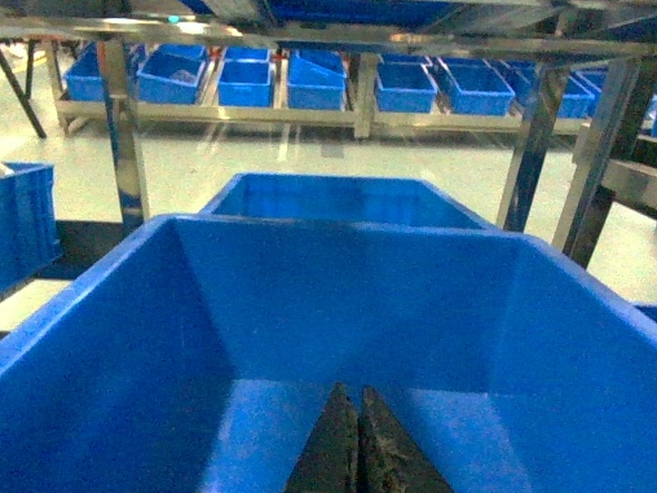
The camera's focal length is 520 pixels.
1. How far does the point at <529, 467> lie from the point of view of this shot? Answer in a sentence.
Along the camera's viewing axis, the point at <529, 467> is 0.422 metres out.
2. Does the point at <578, 159> fall at a range of less than 0.4 metres from the camera?
no
3. If I drew a straight line from the point at <607, 119> to the point at <592, 240>, how long would it be? Answer in a sentence.
The point at <607, 119> and the point at <592, 240> sit about 0.194 metres from each other.
4. Find out if the point at <592, 240> is farther than 0.4 metres from the camera
yes
5. The point at <585, 321> or the point at <217, 412>, farther from camera? Answer in a sentence.
When the point at <585, 321> and the point at <217, 412> are compared by camera distance, the farther is the point at <217, 412>.
